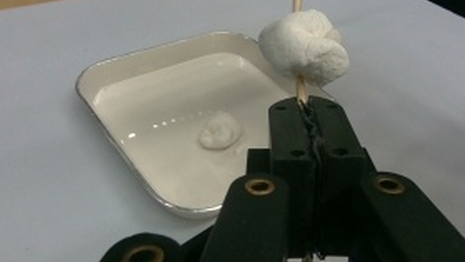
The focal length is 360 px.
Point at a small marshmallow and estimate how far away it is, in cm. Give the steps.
Location: (219, 132)
Opposite edges: (208, 123), (231, 146)
Apparent size = sqrt((231 - 208)**2 + (146 - 123)**2) = 33 px
Real size ~ 2.3 cm
Depth = focal length * real size / apparent size = 360 * 2.3 / 33 = 25.1 cm
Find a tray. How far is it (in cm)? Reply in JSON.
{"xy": [115, 70], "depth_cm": 27.0}
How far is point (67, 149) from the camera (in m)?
0.22
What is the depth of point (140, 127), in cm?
24.4
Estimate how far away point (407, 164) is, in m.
0.26
